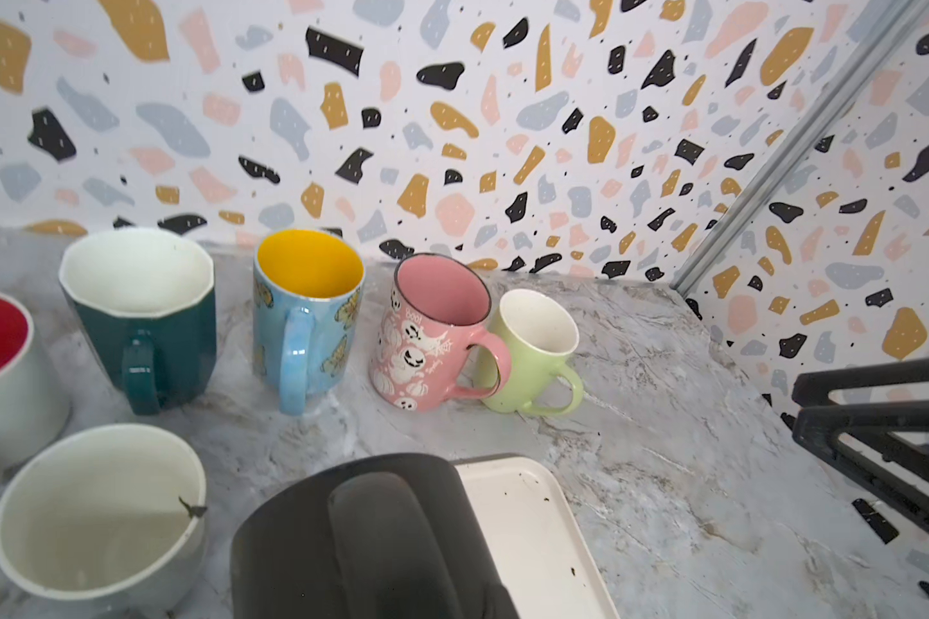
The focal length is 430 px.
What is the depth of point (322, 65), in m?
0.412
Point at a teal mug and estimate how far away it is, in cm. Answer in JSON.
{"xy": [135, 274], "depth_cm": 30.8}
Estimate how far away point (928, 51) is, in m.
0.552
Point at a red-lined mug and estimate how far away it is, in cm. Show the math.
Location: (456, 304)
Endpoints: (415, 255), (447, 399)
Apparent span = √((447 − 415)² + (399 − 255)²) = 148 px
Physical span ≈ 12.8 cm
Depth = focal length × physical span ÷ apparent span = 430 × 12.8 ÷ 148 = 37.2 cm
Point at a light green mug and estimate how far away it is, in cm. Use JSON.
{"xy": [533, 322], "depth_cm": 44.9}
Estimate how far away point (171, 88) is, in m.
0.388
